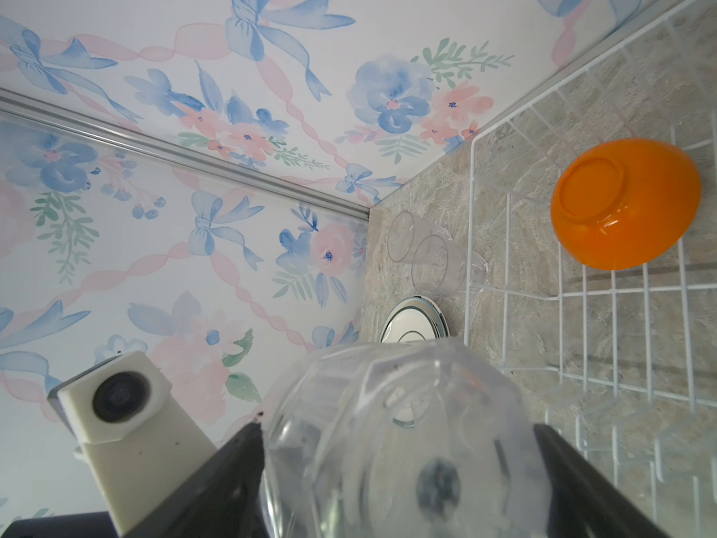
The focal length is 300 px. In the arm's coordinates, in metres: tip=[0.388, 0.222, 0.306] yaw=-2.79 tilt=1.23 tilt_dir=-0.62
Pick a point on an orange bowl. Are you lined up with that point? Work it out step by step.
Orange bowl: pixel (627, 193)
Spot straight below the gripper: (702, 422)
Gap right in the image: about 0.026 m, ignoring height (the point only appears left of the landing spot because of the viewpoint)
Gap up in the image: about 0.157 m
Image right, in the arm's axes = (cos(yaw), sin(yaw)) = (cos(-2.79), sin(-2.79)) = (-0.939, -0.344)
Image up, in the arm's axes = (-sin(yaw), cos(yaw)) = (0.344, -0.939)
Move = gap right * image right + gap up * image up = 0.026 * (-0.939, -0.344) + 0.157 * (0.344, -0.939) = (0.030, -0.156) m
Goal = tip + move = (0.388, 0.222) + (0.030, -0.156) = (0.418, 0.066) m
Length of the move = sqrt(0.030^2 + (-0.156)^2) = 0.159 m
Lined up (within 0.02 m)? 0.159 >= 0.02, so no
